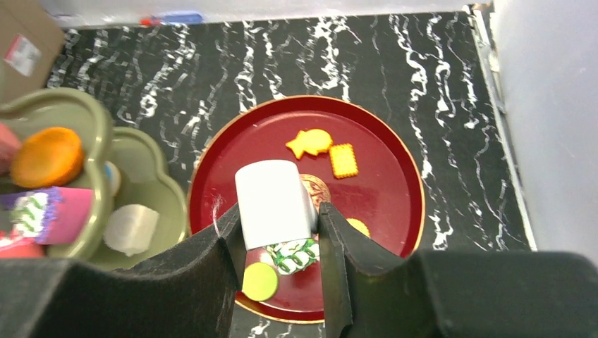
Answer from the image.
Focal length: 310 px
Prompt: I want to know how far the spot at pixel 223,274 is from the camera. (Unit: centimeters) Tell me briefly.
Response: The spot at pixel 223,274 is at a depth of 9.2cm.

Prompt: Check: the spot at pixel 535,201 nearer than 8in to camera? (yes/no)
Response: no

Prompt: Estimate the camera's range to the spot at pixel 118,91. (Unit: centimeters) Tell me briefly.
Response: The spot at pixel 118,91 is at a depth of 51.1cm.

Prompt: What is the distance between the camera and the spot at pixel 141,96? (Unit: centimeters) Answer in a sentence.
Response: Seen from the camera, the spot at pixel 141,96 lies at a depth of 50.4cm.

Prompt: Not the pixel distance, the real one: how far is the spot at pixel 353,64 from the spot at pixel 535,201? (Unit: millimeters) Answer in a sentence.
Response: The real-world distance between the spot at pixel 353,64 and the spot at pixel 535,201 is approximately 324mm.

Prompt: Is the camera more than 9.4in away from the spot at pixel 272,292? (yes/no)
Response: yes

